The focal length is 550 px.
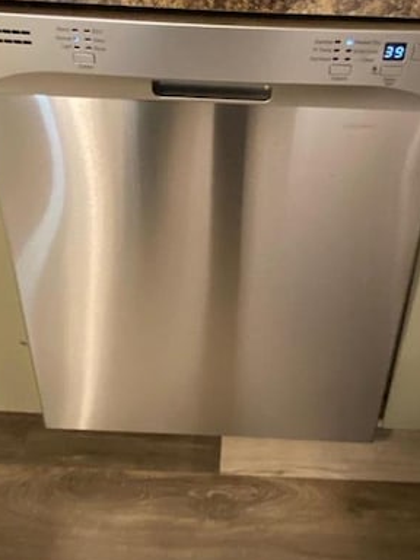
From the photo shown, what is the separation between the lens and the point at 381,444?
1.24m

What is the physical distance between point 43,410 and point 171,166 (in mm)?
653

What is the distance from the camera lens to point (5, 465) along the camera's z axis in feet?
3.95

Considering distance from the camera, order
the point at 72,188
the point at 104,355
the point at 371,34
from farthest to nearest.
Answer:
the point at 104,355 → the point at 72,188 → the point at 371,34

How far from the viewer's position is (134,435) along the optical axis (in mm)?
1259

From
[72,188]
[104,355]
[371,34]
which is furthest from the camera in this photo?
[104,355]

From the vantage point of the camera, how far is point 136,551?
1080 millimetres

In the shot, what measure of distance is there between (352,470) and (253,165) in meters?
0.72

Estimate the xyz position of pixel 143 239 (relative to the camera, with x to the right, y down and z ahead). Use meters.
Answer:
(-0.10, -0.07, 0.87)

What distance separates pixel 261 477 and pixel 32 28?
0.93 m

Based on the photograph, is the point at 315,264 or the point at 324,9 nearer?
the point at 324,9

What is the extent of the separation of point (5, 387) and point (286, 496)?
584mm

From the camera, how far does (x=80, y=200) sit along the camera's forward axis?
832 millimetres

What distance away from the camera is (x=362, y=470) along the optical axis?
3.92 ft

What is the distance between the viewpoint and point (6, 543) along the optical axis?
3.60 feet

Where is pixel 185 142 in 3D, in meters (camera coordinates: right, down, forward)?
(-0.03, -0.20, 0.75)

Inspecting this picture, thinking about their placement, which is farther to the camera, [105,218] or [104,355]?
[104,355]

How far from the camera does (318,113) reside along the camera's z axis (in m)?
0.71

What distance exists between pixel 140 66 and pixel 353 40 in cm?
28

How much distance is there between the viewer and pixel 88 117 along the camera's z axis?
73 centimetres

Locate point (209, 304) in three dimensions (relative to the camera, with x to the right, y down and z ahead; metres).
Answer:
(0.00, 0.03, 0.95)

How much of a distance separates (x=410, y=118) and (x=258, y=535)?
786 millimetres

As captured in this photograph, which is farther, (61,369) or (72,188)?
(61,369)
